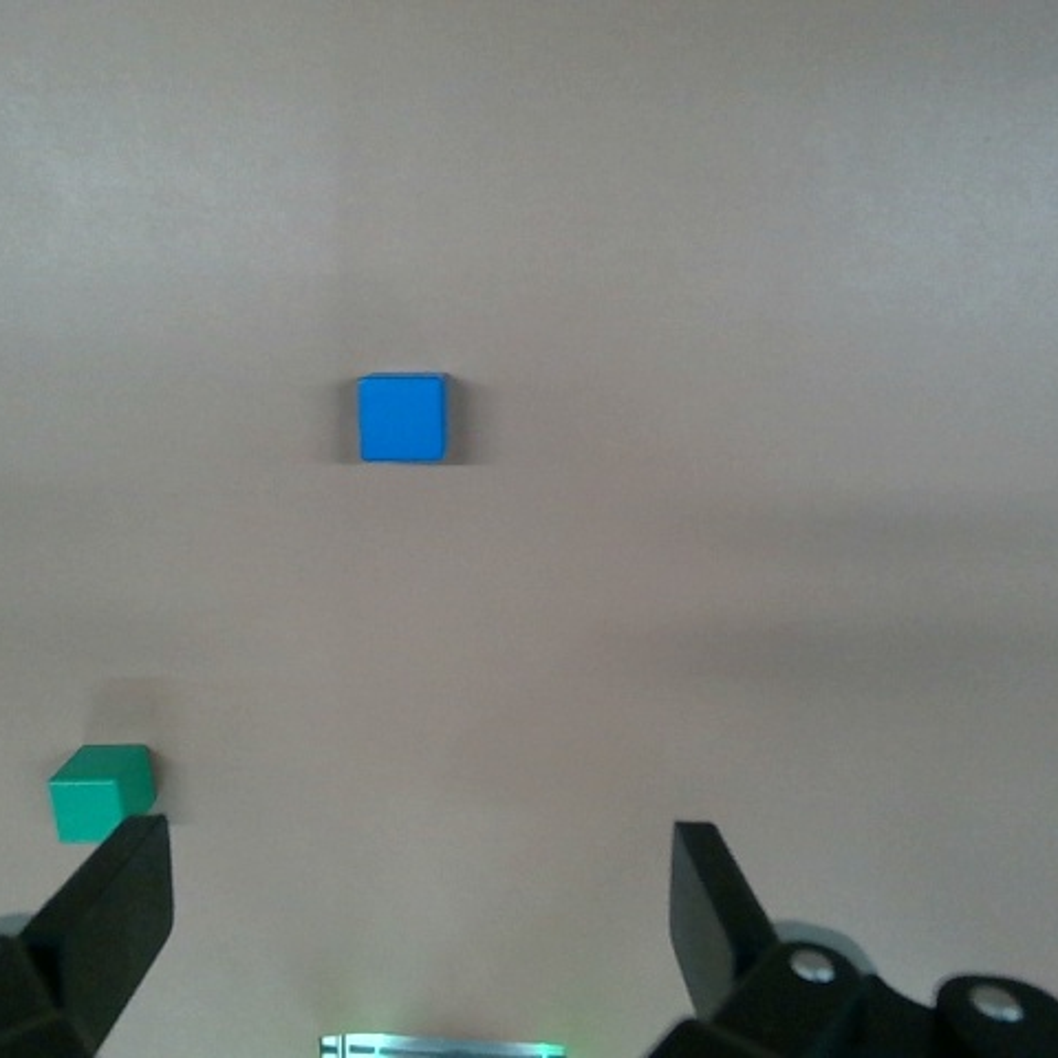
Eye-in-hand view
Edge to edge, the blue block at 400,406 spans 0.051 m.
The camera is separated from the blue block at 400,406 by 0.503 m.
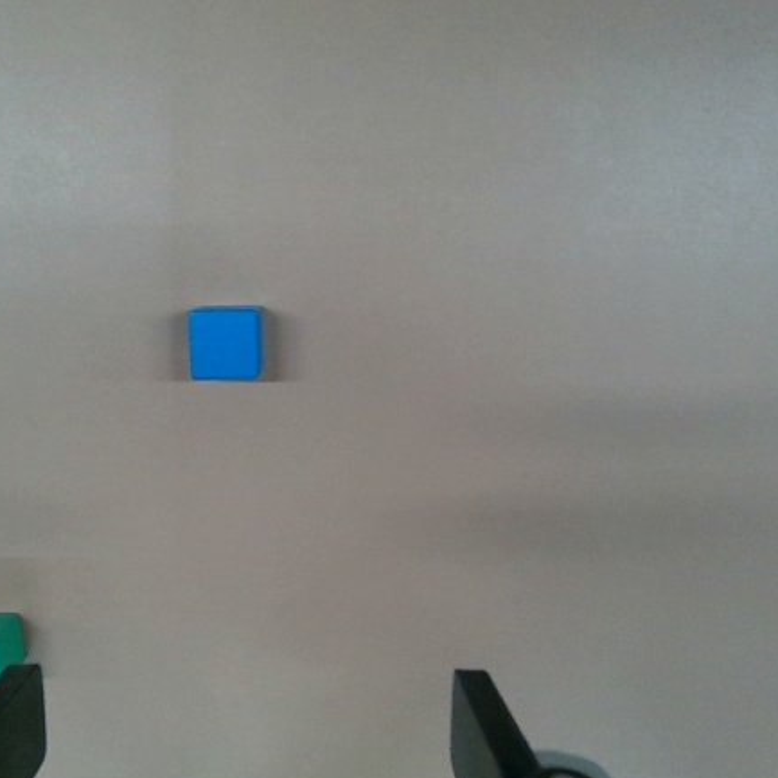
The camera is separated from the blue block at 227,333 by 0.497 m.
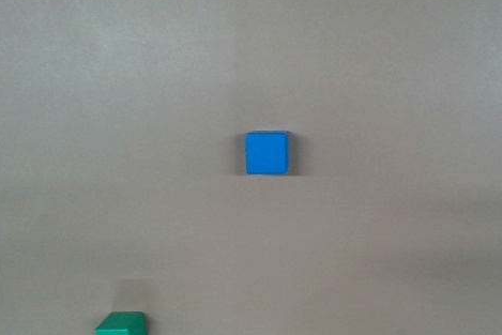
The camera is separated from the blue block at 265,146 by 0.502 m.
